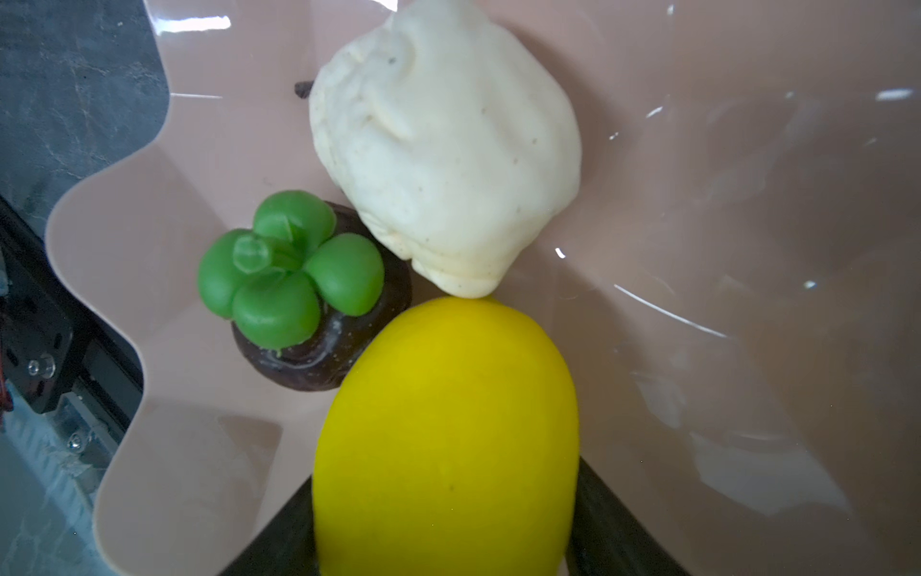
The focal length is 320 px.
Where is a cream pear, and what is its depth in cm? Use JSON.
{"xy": [444, 149], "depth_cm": 6.9}
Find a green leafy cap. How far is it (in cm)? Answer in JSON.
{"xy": [289, 279], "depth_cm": 8.4}
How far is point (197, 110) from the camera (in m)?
0.118
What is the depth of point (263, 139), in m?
0.128
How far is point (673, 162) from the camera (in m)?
0.089
